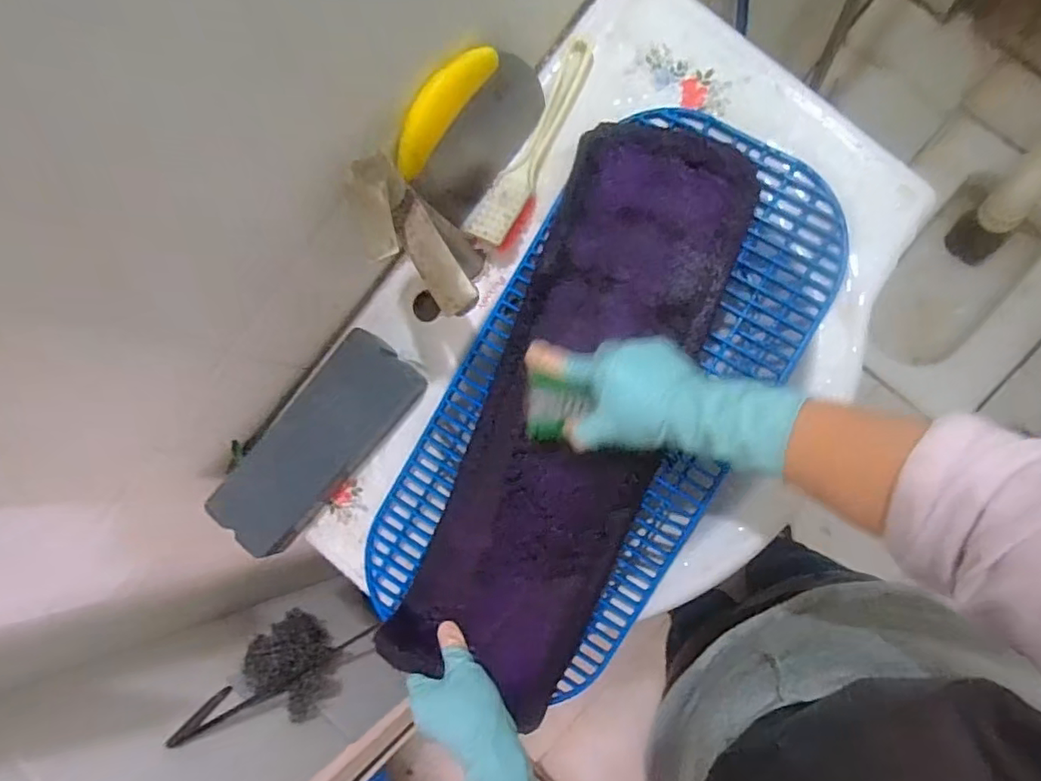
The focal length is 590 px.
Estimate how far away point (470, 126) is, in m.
0.486
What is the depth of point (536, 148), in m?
0.509
